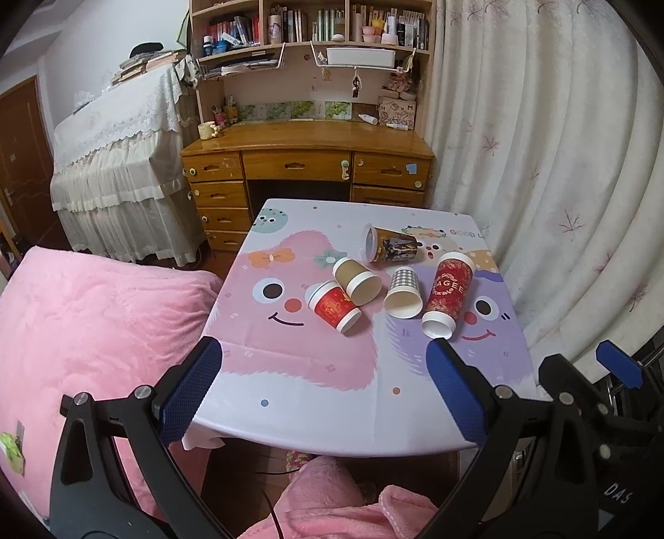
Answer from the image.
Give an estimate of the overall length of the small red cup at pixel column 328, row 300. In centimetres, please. Approximately 9.3 centimetres.
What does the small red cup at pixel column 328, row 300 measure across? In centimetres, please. Approximately 6.1 centimetres.
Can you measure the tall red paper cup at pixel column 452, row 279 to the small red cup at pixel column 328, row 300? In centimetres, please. Approximately 24.9 centimetres.
